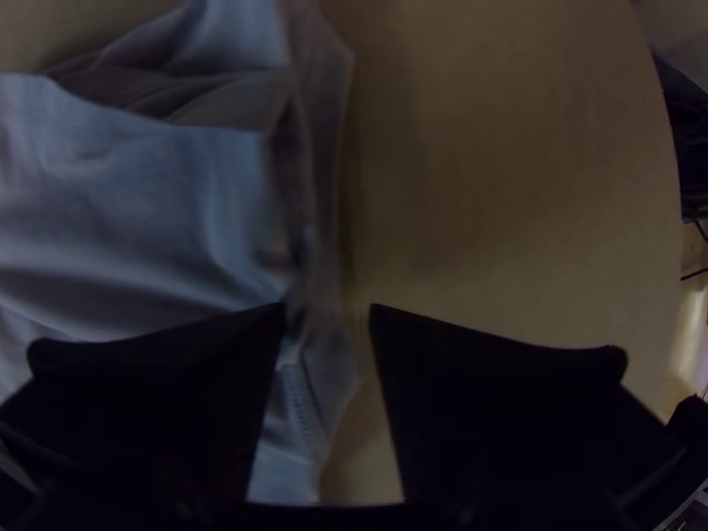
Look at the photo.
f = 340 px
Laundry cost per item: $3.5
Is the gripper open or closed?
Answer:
Open
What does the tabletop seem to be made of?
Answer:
Wood or wood-look laminate
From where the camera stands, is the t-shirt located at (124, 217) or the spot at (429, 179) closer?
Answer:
the t-shirt located at (124, 217)
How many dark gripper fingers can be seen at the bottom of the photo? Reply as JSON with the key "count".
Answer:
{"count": 2}
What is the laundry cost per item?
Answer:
$3.5
